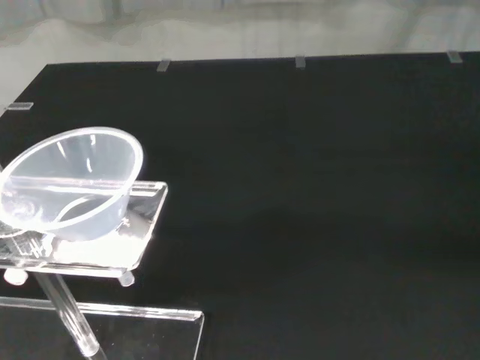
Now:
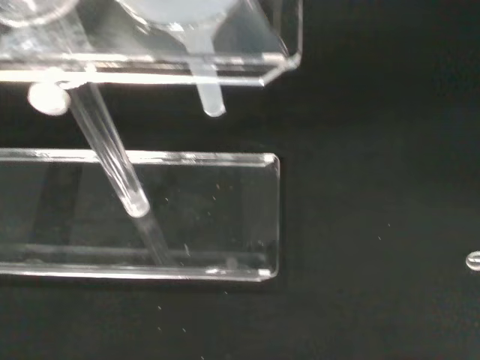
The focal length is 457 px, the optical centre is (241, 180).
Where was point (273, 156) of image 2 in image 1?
[200, 313]
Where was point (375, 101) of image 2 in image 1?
[288, 271]
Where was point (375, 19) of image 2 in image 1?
[300, 207]
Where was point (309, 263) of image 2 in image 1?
out of view
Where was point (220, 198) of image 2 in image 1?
[154, 344]
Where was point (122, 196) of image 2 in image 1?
[77, 340]
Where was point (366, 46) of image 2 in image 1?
[289, 228]
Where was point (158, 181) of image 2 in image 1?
[111, 328]
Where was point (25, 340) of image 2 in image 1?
out of view
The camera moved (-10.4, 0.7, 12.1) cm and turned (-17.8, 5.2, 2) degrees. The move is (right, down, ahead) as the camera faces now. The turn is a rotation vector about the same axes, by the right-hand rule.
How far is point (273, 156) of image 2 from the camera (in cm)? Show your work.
Same point in image 1: (200, 313)
Lens distortion: small
Corrected for the turn = (200, 313) rotated by (17.8, -5.2, -2) degrees = (162, 170)
Disparity in x = 162 - 273 = -111 px
Pixels from centre = 162 - 241 = -79 px
Depth = (focal length * move right - pixels from centre * move ahead) / disparity = (457 * (-10.4) - (-79) * 12.1) / (-111) = (-4752.8 - (-955.9)) / (-111) = -3796.9 / (-111) = 34.2 cm
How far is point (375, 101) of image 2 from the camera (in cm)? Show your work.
Same point in image 1: (288, 271)
Lens distortion: small
Corrected for the turn = (288, 271) rotated by (17.8, -5.2, -2) degrees = (246, 127)
Disparity in x = 246 - 375 = -129 px
Pixels from centre = 246 - 241 = 5 px
Depth = (focal length * move right - pixels from centre * move ahead) / disparity = (457 * (-10.4) - 5 * 12.1) / (-129) = (-4752.8 - 60.5) / (-129) = -4813.3 / (-129) = 37.3 cm
